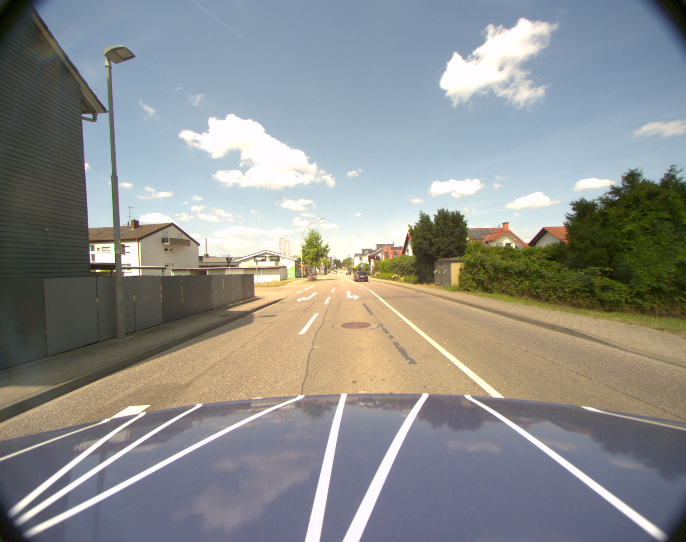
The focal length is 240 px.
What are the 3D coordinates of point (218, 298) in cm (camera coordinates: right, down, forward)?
(-534, 107, 1021)

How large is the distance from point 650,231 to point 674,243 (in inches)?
43.2

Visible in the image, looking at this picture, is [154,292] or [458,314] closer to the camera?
[154,292]

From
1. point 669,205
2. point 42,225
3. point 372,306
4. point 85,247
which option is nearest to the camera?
point 42,225

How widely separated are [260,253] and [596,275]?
50.3 metres

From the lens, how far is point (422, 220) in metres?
20.9

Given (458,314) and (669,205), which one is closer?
(458,314)

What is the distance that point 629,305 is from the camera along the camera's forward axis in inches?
488

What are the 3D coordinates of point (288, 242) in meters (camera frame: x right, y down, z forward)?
(-9.80, -5.46, 42.57)

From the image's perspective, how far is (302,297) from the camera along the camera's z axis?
16.2 metres

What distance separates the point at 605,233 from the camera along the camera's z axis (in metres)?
13.1

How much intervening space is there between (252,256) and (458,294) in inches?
1824

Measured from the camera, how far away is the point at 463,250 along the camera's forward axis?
19508 mm

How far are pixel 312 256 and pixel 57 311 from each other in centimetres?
3431

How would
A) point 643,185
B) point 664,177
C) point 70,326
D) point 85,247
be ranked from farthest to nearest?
point 643,185
point 664,177
point 85,247
point 70,326

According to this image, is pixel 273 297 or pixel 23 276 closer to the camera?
pixel 23 276

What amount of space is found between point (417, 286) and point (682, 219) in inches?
569

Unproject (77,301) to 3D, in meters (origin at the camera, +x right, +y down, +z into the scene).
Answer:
(-5.41, 0.57, 4.88)

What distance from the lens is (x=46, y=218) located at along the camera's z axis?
22.1ft

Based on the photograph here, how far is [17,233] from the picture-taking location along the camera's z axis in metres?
6.15

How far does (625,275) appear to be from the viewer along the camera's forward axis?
12.4 meters

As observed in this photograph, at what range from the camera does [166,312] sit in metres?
7.28

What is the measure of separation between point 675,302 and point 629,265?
2.53 meters
